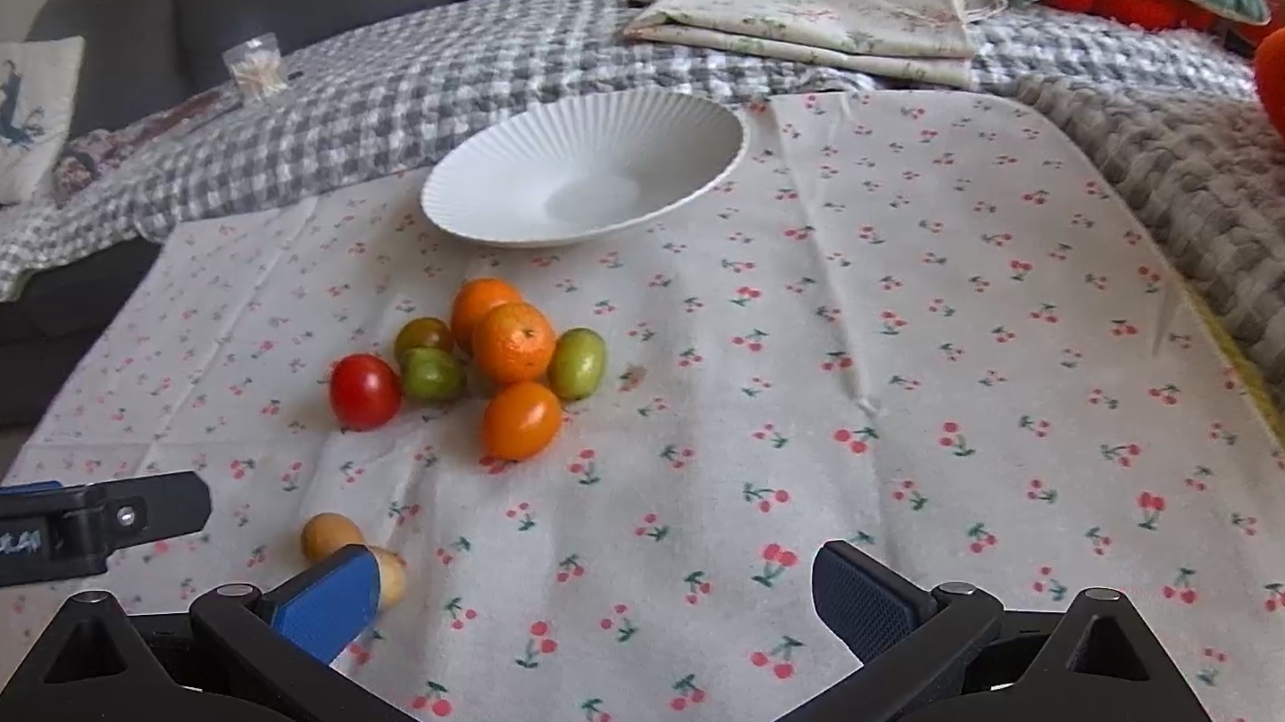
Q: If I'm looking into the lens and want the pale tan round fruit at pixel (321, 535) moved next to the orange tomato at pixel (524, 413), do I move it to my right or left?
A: left
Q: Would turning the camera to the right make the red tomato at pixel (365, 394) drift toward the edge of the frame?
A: yes
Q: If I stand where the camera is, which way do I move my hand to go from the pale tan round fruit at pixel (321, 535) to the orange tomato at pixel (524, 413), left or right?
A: right
